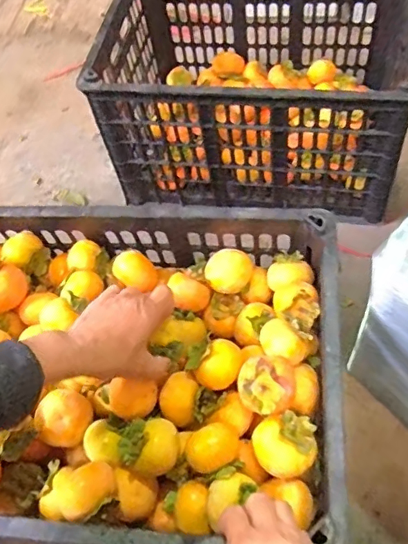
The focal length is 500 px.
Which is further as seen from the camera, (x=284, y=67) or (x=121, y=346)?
(x=284, y=67)

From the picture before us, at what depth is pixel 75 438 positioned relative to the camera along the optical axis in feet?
1.769

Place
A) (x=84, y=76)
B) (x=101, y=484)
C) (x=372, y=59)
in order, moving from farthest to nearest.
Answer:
(x=372, y=59) > (x=84, y=76) > (x=101, y=484)

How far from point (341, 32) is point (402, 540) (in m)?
0.842

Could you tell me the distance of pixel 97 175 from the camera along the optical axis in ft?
3.242

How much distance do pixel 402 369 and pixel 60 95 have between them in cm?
93.7

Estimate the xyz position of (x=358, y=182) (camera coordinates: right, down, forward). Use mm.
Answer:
(256, -148, 821)

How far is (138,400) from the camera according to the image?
0.528 meters

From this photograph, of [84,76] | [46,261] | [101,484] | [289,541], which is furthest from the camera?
[84,76]

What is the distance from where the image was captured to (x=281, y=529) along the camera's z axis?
382 mm

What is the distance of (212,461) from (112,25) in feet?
2.228

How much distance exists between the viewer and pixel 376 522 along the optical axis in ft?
2.195

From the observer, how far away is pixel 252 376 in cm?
50.4

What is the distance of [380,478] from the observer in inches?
27.90

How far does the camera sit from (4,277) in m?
0.581

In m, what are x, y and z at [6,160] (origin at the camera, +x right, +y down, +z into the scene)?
(-0.419, -0.237, 1.075)

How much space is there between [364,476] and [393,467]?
0.139ft

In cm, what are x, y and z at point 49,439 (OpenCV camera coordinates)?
(-16.1, 17.4, 53.4)

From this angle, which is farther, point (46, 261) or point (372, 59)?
point (372, 59)

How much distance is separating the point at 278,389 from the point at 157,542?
17.2cm

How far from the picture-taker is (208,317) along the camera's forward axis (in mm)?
621

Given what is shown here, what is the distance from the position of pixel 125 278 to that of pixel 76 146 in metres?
0.550

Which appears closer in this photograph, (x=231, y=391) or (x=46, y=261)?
(x=231, y=391)
